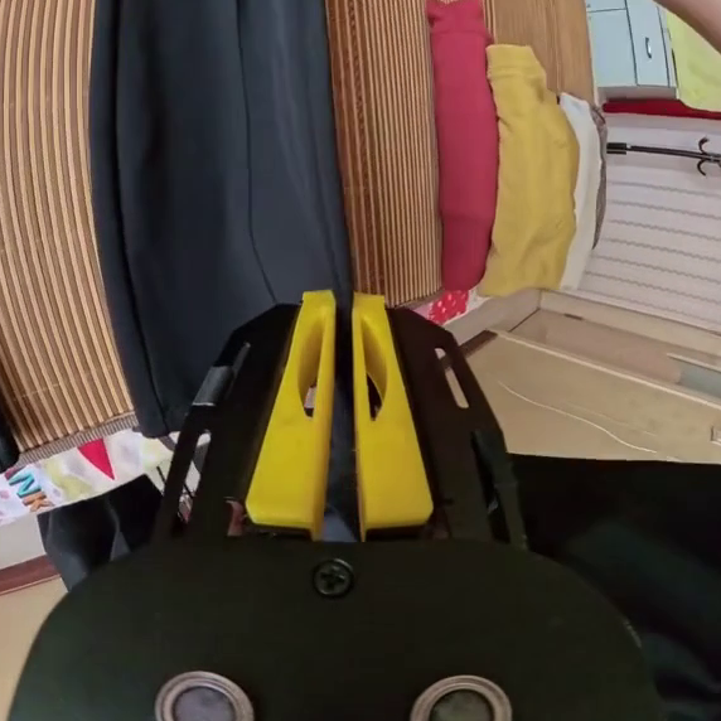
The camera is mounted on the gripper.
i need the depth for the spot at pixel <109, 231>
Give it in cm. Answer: About 23.5 cm.
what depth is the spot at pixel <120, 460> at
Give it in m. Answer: About 0.346 m.
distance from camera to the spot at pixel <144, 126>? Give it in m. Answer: About 0.215 m.
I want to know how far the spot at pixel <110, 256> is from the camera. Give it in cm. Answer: About 24.4 cm.
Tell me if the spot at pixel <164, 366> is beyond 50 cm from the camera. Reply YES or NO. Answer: NO.
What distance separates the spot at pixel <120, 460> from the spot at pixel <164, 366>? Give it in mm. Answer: About 146 mm.
